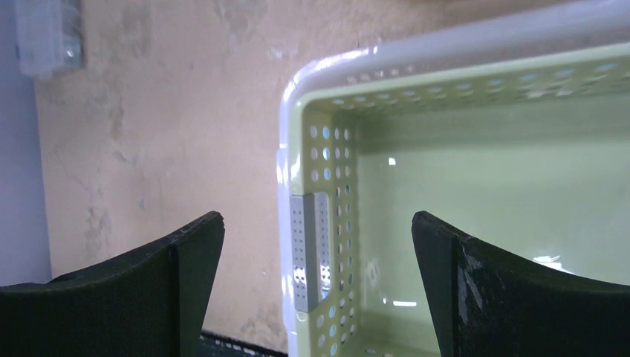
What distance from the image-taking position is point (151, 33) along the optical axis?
0.471 meters

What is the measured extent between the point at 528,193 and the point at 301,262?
0.625 ft

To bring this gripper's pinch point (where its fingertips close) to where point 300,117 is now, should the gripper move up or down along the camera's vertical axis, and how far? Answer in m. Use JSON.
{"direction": "up", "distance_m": 0.058}

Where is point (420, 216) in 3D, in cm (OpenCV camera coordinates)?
(4.3, 1.4, 13.9)

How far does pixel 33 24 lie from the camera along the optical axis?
0.563m

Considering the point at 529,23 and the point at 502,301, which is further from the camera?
the point at 529,23

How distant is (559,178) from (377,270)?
0.534ft

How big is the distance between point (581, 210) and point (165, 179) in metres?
0.489

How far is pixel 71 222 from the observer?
0.622 metres

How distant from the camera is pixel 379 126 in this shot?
0.972ft

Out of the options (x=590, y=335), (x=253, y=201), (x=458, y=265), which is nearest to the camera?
(x=590, y=335)

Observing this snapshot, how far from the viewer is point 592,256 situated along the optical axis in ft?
0.790

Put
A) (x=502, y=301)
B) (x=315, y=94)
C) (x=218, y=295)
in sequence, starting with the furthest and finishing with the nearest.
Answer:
1. (x=218, y=295)
2. (x=315, y=94)
3. (x=502, y=301)

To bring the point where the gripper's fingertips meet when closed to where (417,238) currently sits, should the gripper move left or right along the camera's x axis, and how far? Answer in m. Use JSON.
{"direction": "right", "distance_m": 0.045}

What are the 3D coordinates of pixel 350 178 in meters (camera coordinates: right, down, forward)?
(0.024, -0.004, 0.269)

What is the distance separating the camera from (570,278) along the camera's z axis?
0.243 ft

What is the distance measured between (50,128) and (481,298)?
0.815 metres

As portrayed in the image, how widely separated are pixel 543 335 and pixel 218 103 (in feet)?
1.365

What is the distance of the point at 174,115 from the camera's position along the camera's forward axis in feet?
1.496

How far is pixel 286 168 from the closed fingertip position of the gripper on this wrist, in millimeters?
71

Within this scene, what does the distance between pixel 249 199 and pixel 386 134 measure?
0.631 feet

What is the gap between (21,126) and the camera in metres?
0.673

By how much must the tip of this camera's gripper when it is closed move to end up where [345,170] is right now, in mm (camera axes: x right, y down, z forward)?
(21, -26, 110)

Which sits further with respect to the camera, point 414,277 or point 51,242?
point 51,242

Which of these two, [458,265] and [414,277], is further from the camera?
[414,277]

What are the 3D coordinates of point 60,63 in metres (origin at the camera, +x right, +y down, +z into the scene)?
(-0.446, -0.206, 0.546)

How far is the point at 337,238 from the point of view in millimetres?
251
